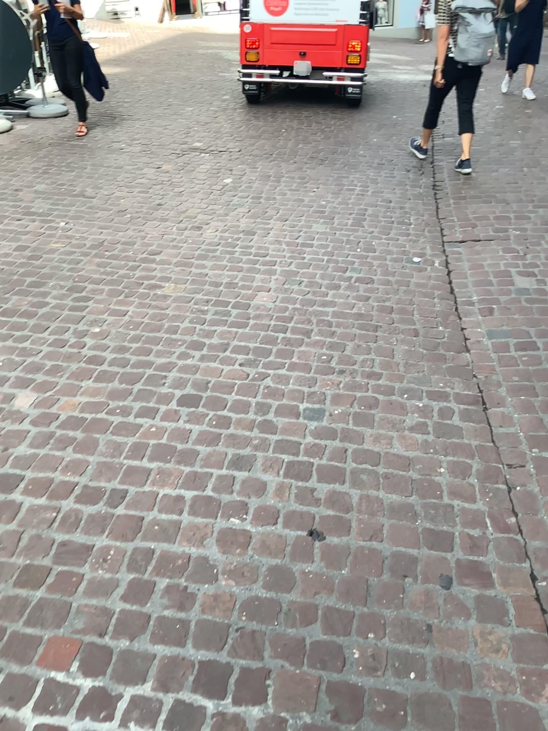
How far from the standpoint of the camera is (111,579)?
1.69 metres

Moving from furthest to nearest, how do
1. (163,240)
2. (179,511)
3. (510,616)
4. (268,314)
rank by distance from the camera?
(163,240)
(268,314)
(179,511)
(510,616)

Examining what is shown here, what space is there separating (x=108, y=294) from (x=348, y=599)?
208 cm

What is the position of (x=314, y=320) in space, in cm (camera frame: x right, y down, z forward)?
(20, -18, 293)

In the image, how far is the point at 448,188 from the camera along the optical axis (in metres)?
4.68

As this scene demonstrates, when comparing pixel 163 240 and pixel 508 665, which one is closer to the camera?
pixel 508 665

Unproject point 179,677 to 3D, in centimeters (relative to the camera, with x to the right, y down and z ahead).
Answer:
(-22, 77, 146)

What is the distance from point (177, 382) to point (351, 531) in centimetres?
100

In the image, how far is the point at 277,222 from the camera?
4.01m

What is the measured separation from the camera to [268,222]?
158 inches

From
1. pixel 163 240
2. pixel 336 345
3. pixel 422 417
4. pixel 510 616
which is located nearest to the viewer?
pixel 510 616

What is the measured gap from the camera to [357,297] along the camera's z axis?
3135 millimetres

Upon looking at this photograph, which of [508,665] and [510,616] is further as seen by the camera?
[510,616]

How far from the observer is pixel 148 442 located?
7.13ft

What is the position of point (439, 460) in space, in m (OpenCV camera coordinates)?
(0.58, 0.35, 2.10)

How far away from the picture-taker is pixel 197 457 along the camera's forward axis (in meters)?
2.11

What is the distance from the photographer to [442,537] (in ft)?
5.93

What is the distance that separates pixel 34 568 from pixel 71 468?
16.1 inches

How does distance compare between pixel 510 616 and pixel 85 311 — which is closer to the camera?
pixel 510 616

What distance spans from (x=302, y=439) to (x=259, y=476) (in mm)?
241

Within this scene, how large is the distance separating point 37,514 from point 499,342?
2045 mm

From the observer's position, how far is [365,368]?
8.44 ft

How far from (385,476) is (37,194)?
11.8 ft
